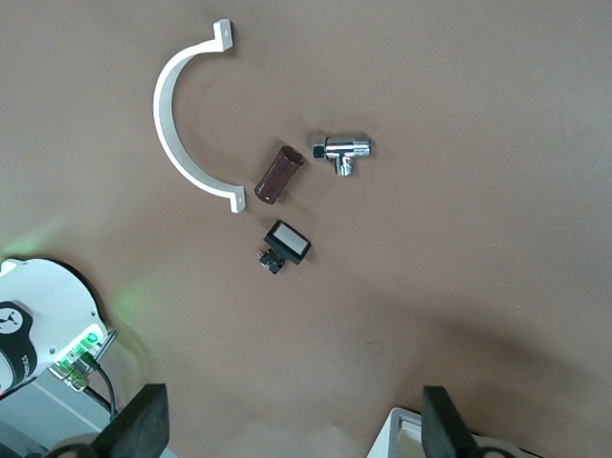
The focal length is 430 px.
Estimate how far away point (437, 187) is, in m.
0.448
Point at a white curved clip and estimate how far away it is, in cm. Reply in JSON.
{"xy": [170, 142], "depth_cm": 48.2}
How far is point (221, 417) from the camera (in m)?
0.724
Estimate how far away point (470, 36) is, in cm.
37.7
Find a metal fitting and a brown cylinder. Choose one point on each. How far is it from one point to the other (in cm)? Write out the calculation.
Metal fitting: at (338, 150), depth ≈ 43.6 cm
Brown cylinder: at (287, 161), depth ≈ 45.0 cm
Difference in the image plane ≈ 5.3 cm
Depth difference = 45.0 − 43.6 = 1.4 cm
Straight-line distance = √(difference in the image plane² + depth difference²) = √(5.3² + 1.4²) = 5.5 cm
